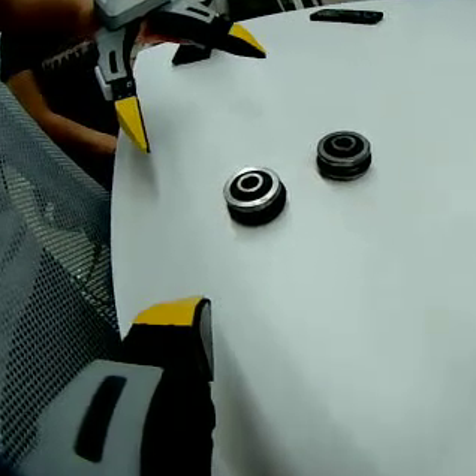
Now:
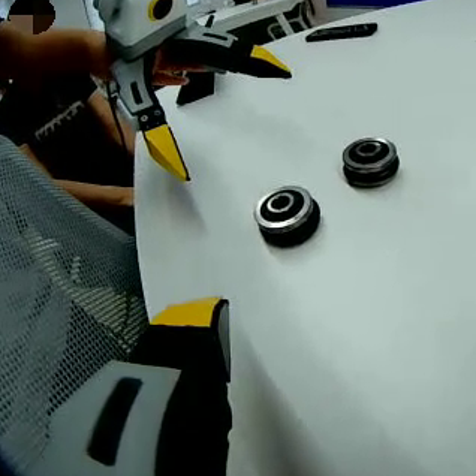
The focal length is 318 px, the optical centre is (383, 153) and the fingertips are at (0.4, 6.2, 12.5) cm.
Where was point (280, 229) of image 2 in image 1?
[247, 209]
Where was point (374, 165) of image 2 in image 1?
[347, 160]
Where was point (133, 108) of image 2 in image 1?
[109, 77]
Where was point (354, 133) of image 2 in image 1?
[332, 124]
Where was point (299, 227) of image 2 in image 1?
[265, 208]
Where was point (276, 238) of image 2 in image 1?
[241, 217]
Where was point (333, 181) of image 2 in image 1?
[304, 170]
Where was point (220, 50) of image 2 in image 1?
[201, 25]
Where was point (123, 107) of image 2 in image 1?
[100, 74]
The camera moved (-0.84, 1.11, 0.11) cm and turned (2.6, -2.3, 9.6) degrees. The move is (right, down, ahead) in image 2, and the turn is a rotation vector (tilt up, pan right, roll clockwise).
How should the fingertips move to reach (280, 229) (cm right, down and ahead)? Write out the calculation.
Match in image 1: (247, 209)
Lens distortion: too large to triangulate
Estimated depth ~ 18.5 cm
Right of the camera ~ -6.3 cm
Down from the camera ~ 4.7 cm
From the fingertips = (right, down, depth) - fingertips = (-6.3, 4.7, 18.5) - (0.4, 6.2, 12.5) = (-6.7, -1.5, 6.0) cm
Between the fingers? no
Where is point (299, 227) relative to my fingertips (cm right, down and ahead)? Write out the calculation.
Match in image 1: (265, 208)
Lens distortion: too large to triangulate
Estimated depth ~ 18.8 cm
Right of the camera ~ -5.2 cm
Down from the camera ~ 4.5 cm
From the fingertips = (right, down, depth) - fingertips = (-5.2, 4.5, 18.8) - (0.4, 6.2, 12.5) = (-5.6, -1.7, 6.3) cm
Between the fingers? no
